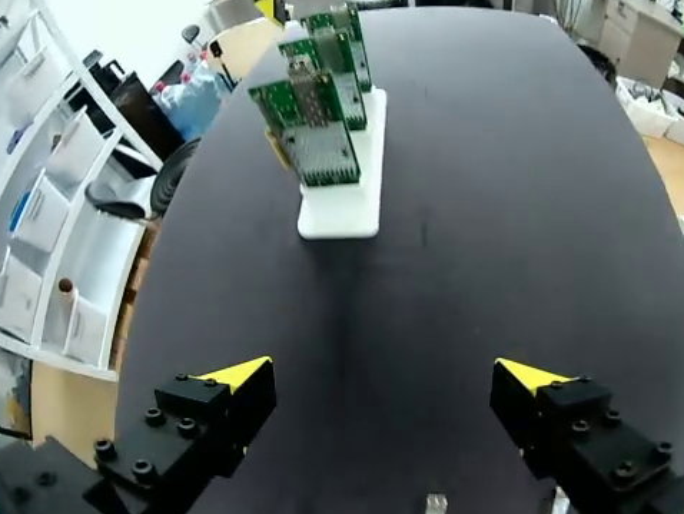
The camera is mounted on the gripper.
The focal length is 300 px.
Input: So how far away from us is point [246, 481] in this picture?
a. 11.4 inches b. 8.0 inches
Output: b
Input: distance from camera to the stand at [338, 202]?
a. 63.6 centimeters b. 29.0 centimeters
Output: b
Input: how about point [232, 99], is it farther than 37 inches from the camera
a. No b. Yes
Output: a
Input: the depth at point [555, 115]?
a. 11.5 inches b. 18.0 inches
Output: a
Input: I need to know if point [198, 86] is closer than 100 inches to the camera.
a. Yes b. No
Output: a
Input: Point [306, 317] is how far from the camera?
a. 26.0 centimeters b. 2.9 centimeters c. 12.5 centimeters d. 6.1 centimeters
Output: a
